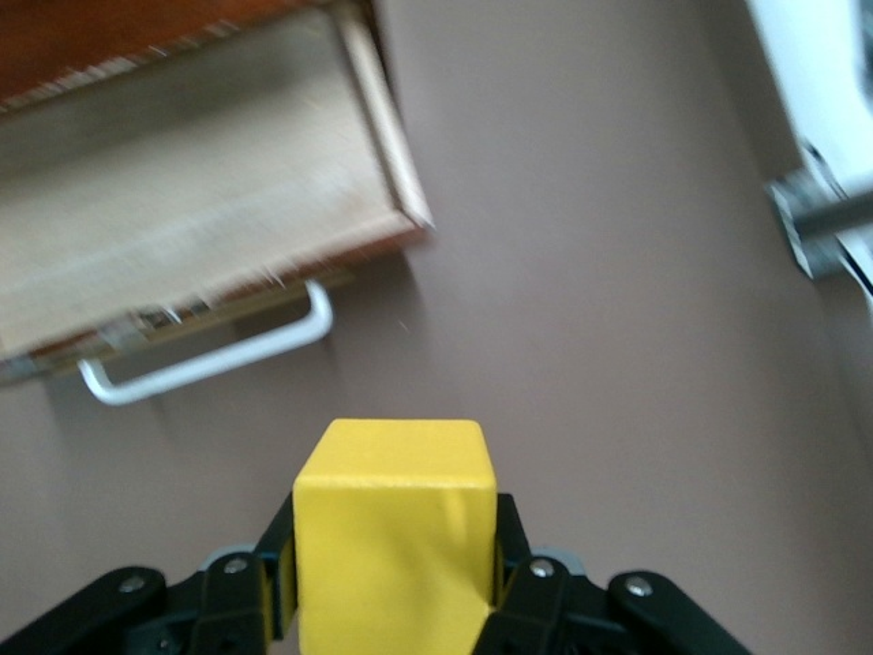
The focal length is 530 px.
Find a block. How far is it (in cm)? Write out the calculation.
Pixel: (396, 497)
Edge pixels: (295, 536), (494, 536)
Size in pixels = 494 - 295 = 199 px
True size ~ 5.0 cm
Distance from the camera = focal length * true size / size in pixels = 530 * 5.0 / 199 = 13.3 cm
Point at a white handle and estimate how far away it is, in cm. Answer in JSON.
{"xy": [289, 337], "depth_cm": 33.4}
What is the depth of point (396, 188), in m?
0.360
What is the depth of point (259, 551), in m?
0.124
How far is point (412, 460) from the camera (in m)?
0.144
